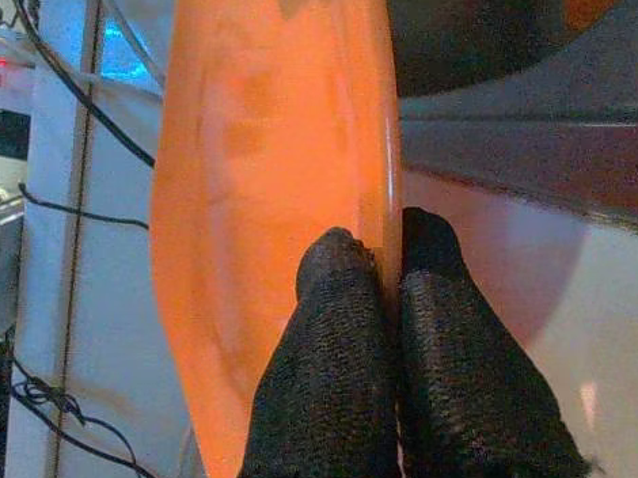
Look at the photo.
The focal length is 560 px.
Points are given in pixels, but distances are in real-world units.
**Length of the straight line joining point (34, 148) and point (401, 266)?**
Point (34, 148) and point (401, 266) sit about 46.1cm from each other.

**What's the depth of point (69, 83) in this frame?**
The range from the camera to point (69, 83) is 41.4cm.

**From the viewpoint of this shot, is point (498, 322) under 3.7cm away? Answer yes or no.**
no

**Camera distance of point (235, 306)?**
The range from the camera to point (235, 306) is 21.4cm.

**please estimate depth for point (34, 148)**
Point (34, 148) lies at roughly 46.0cm from the camera.

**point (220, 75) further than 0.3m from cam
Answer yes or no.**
no

